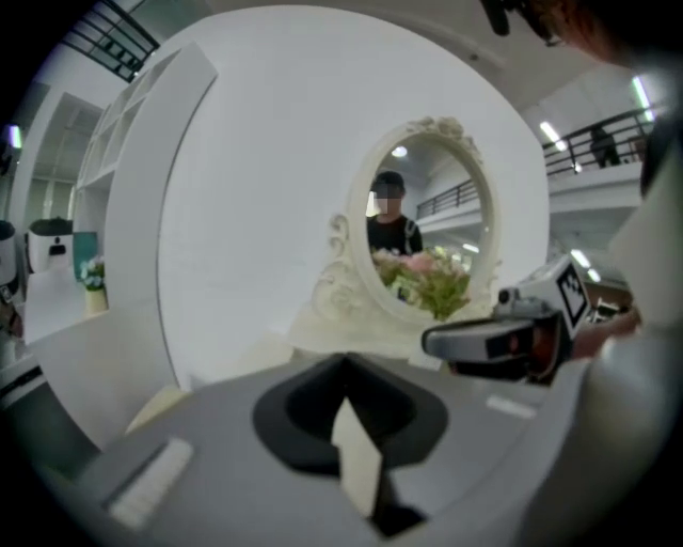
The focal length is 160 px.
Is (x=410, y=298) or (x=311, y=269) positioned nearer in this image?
(x=410, y=298)

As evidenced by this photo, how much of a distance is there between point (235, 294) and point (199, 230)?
0.881 feet

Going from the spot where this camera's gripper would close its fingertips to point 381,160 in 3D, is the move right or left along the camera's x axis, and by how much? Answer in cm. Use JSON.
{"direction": "right", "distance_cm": 10.1}

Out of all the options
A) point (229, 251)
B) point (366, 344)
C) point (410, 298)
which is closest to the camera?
point (410, 298)

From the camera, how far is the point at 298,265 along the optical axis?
1.552 feet

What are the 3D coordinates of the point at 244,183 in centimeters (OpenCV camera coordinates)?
(-31.3, -29.0, 43.1)

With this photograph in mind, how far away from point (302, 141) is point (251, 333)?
0.657 m

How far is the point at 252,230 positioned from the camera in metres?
0.454

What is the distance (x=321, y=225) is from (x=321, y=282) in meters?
0.164

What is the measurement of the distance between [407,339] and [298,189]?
56.3 centimetres

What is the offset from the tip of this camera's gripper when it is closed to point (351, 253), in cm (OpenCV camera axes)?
(1.6, -10.7, 32.2)

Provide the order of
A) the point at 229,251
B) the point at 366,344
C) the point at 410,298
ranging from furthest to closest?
the point at 229,251
the point at 366,344
the point at 410,298

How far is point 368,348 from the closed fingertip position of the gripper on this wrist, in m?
0.298

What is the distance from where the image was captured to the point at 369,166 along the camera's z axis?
0.395 m

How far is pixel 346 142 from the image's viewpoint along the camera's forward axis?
0.410 metres

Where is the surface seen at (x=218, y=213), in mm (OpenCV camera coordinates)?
(-416, -202, 442)

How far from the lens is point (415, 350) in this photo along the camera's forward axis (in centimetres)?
33.2

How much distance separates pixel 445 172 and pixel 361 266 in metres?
0.426

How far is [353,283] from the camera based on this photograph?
45.0 cm

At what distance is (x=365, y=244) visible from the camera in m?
0.424

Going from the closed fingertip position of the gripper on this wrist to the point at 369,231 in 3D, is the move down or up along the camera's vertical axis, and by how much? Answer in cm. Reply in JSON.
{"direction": "up", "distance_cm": 17.3}

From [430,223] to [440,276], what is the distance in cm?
26.6

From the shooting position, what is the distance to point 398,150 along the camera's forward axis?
40.6 cm

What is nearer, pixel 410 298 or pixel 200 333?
pixel 410 298

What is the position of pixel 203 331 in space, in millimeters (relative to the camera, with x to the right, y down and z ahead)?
(-545, 229, 494)

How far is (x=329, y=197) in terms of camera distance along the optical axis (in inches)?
17.27

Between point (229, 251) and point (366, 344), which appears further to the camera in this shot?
point (229, 251)
